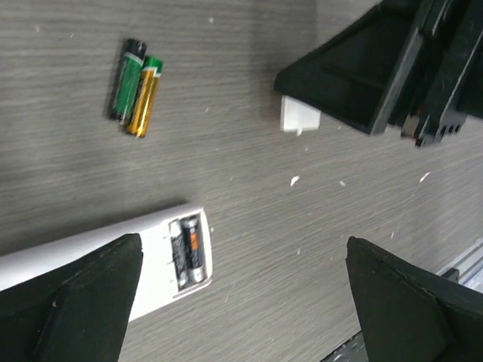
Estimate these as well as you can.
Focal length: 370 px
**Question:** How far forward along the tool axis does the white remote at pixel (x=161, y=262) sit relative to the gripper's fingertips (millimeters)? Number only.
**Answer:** 24

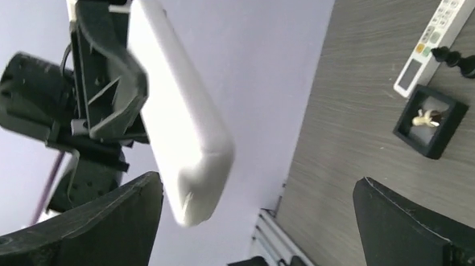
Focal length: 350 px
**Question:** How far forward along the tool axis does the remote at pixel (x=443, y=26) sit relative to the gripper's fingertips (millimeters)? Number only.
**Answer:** 283

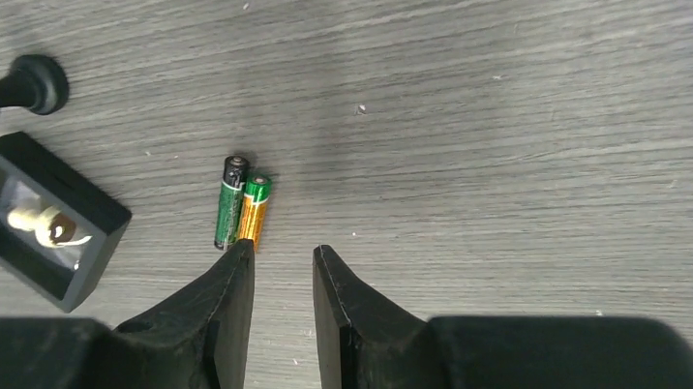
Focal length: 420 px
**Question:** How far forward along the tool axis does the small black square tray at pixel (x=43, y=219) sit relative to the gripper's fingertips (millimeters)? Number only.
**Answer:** 41

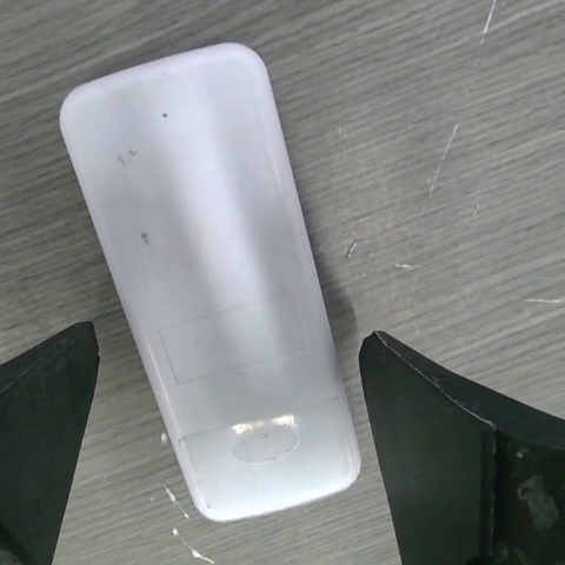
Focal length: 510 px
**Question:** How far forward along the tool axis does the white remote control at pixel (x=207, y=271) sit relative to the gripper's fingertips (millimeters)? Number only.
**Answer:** 7

